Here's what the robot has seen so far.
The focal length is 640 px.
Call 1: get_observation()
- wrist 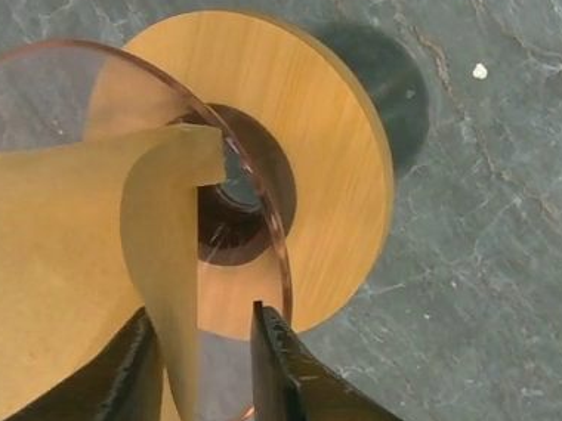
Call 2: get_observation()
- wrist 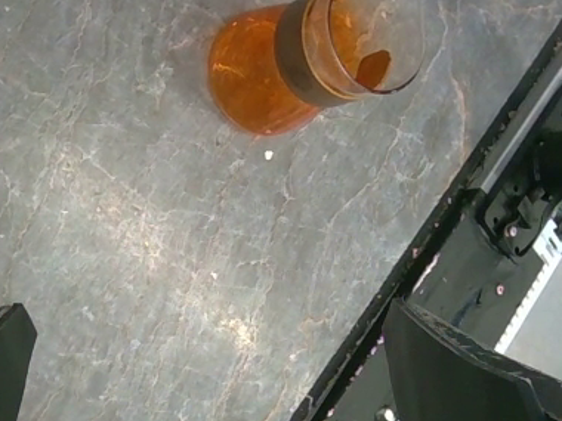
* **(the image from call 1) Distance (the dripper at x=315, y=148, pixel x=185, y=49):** 5.5 centimetres.
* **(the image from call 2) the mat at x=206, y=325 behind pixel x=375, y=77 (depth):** 6.9 centimetres.
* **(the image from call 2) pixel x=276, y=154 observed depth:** 48.3 centimetres.
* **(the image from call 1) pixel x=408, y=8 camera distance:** 32.1 centimetres.
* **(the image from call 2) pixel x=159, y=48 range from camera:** 43.2 centimetres.
